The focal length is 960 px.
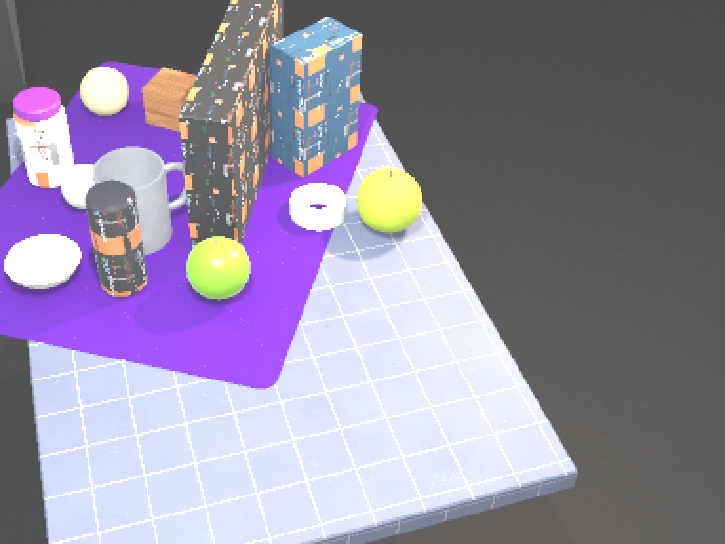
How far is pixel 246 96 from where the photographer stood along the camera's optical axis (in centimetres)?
108.3

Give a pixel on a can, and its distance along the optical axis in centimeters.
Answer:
(117, 236), 102.6 centimeters

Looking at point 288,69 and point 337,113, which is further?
point 337,113

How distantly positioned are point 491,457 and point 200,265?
37.3cm

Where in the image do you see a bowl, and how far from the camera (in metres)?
[42, 261], 1.123 metres

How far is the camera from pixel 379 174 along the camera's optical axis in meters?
1.16

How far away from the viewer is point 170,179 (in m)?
1.25

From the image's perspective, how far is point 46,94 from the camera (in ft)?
3.82

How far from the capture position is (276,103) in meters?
1.22

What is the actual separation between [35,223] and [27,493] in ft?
2.70

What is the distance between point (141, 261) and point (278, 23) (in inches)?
14.88

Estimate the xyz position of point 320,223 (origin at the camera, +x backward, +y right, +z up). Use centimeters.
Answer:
(-118.2, -5.2, 6.0)

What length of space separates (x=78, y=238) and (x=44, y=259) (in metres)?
0.05

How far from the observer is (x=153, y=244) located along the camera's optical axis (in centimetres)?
113.9

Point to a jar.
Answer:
(42,136)

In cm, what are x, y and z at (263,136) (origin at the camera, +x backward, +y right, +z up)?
(-122.7, -12.8, 17.5)

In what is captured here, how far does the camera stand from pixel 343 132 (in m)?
1.28

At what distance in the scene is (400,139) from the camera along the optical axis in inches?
104.76

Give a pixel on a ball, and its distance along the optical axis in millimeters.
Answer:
[103,92], 1295 millimeters
